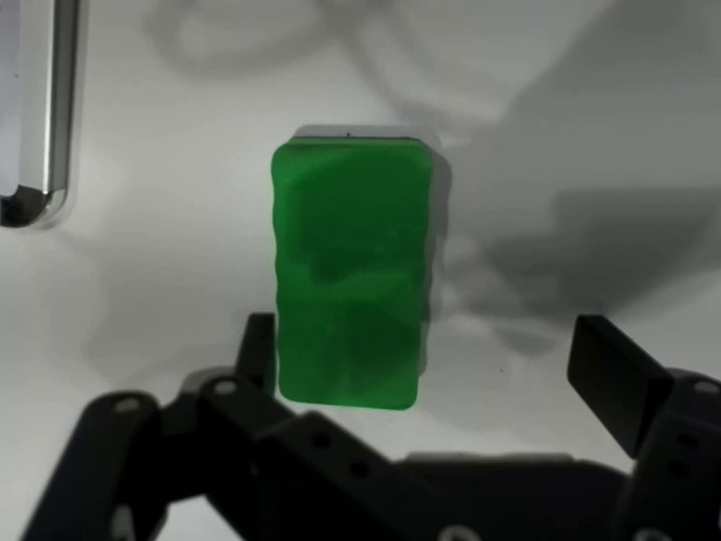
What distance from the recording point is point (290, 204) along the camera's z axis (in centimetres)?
19.3

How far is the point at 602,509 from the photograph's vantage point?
0.286 feet

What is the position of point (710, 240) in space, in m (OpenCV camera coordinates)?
(0.121, -0.011, 0.202)

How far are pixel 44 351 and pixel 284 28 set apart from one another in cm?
17.6

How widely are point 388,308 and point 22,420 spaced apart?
0.191 meters

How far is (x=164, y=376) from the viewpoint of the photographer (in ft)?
0.789

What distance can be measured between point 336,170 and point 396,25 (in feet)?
0.170

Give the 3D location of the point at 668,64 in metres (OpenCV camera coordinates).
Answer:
(0.097, -0.065, 0.184)

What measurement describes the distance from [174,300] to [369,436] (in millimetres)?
103

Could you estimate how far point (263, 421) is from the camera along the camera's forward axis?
0.100 m

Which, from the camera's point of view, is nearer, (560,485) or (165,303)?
(560,485)

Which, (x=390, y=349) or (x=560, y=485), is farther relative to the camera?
(x=390, y=349)

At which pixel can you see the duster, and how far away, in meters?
[351, 278], 0.201 meters

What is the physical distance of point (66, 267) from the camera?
0.740 ft

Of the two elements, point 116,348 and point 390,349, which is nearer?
point 390,349

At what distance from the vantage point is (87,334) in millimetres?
236

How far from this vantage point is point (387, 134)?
19.7 centimetres

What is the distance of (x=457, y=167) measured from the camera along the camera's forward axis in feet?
0.655
